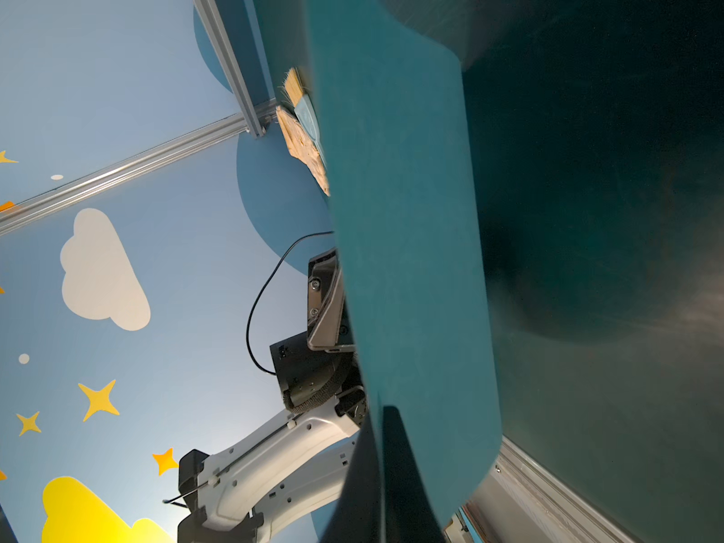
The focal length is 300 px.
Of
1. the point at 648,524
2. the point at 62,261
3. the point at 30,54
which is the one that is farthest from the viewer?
the point at 62,261

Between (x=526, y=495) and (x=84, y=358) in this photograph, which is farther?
(x=84, y=358)

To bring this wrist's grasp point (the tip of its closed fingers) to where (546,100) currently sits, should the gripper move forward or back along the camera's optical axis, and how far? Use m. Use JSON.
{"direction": "forward", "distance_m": 0.023}

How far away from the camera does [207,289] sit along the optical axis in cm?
85.1

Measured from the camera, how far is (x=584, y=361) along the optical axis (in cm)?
17.1

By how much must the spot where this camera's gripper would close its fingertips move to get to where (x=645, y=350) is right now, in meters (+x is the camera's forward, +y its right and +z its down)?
(0.036, 0.123, -0.014)

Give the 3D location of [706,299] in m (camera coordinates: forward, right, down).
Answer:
(0.102, 0.120, 0.009)

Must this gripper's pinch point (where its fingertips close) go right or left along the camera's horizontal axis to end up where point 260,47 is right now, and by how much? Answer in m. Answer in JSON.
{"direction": "left", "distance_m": 0.219}

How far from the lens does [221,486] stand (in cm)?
39.2

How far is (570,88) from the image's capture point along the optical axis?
109 millimetres

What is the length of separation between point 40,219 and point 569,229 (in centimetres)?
109.8

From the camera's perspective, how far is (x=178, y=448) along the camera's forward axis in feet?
2.75

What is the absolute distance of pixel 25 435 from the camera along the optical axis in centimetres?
77.5

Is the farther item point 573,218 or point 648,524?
point 648,524

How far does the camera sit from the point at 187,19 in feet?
1.92

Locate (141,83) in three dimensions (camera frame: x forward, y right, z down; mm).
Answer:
(650, -471, -376)

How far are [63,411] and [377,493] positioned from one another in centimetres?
106.4

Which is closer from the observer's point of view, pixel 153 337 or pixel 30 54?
pixel 30 54

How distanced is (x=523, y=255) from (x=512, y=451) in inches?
10.23

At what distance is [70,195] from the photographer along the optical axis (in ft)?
2.53

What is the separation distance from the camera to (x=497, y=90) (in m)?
0.14

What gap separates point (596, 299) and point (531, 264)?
0.04 metres

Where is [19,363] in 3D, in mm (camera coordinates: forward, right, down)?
(770, -825, 205)

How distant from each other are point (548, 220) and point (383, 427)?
124 mm

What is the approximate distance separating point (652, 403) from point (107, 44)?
0.86m

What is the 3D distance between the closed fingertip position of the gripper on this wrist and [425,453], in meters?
0.03

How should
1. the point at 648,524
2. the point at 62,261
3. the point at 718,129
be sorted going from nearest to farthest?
the point at 718,129 → the point at 648,524 → the point at 62,261
